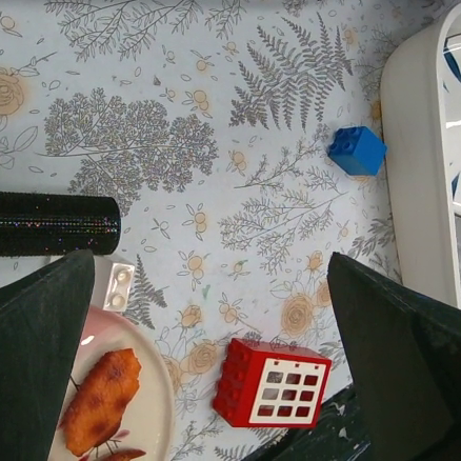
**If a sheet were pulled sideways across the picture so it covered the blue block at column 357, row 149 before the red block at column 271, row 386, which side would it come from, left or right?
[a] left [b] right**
[b]

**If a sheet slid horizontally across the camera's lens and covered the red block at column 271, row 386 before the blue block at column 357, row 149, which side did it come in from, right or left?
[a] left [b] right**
[a]

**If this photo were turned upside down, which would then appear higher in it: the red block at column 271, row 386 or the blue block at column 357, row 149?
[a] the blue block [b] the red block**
[b]

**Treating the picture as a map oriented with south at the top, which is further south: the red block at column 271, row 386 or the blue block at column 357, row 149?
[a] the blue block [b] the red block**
[a]

